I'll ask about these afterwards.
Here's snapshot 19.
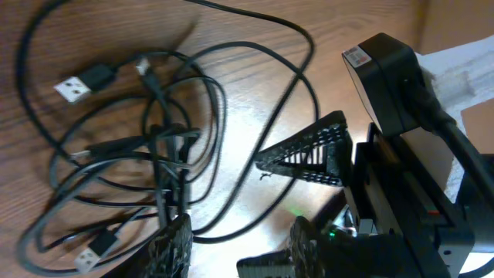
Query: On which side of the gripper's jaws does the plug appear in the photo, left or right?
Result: Left
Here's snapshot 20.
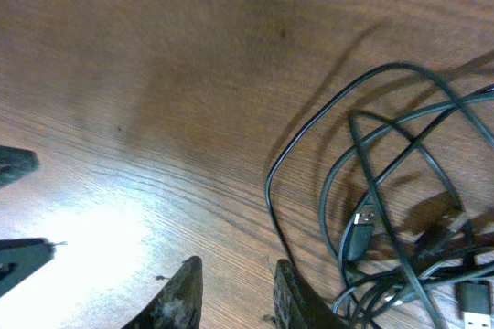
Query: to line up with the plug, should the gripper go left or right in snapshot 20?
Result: Right
